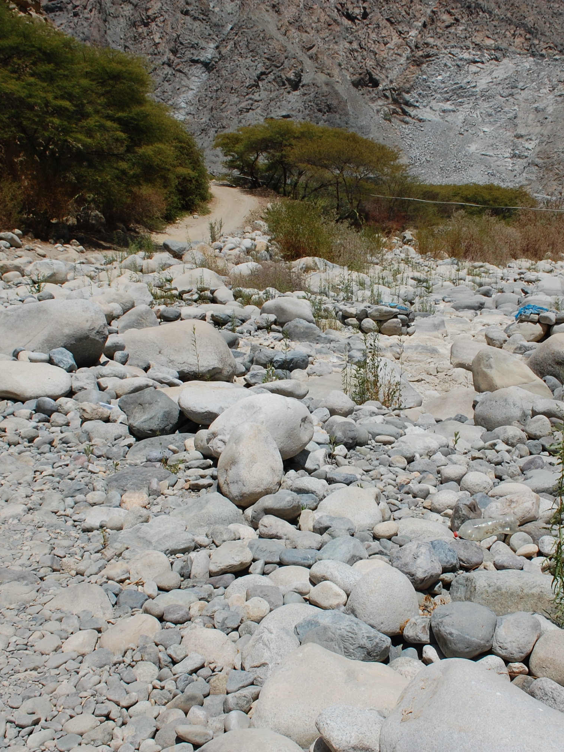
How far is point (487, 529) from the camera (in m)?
2.705
